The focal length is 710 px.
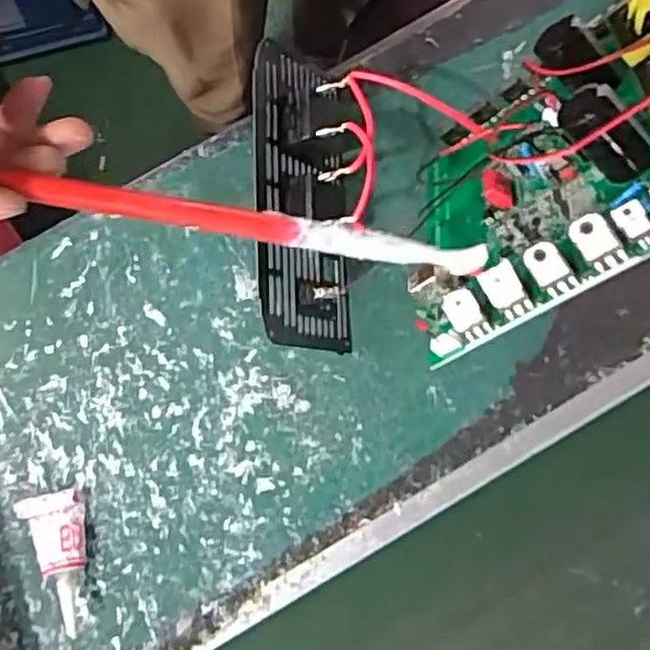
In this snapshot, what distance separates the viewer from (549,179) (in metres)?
0.36

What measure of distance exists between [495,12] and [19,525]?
0.47 meters

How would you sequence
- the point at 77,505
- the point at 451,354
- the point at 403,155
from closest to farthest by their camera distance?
the point at 451,354 → the point at 77,505 → the point at 403,155

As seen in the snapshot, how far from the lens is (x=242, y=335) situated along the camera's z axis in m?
0.46

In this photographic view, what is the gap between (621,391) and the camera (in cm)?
47.8

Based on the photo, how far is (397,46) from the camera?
1.636 feet

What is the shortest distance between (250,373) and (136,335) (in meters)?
0.08

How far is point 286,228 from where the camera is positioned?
0.894ft

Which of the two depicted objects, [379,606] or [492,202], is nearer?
[492,202]

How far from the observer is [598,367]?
47.3 cm

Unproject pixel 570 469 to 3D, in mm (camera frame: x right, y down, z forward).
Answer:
(152, 89, 471)

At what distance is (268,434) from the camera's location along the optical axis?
1.479 feet

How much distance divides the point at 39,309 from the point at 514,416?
0.32m

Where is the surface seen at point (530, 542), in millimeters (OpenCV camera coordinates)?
(124, 133, 460)

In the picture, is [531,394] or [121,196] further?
[531,394]

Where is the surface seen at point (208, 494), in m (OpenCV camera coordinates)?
(-0.074, 0.105, 0.442)

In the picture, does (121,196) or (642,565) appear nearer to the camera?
(121,196)

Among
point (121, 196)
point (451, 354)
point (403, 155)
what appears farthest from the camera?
point (403, 155)

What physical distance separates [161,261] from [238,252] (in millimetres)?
52

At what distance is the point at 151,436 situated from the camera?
446mm

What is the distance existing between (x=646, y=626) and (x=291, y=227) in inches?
13.82

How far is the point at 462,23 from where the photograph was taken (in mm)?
503

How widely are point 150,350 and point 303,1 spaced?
0.62m
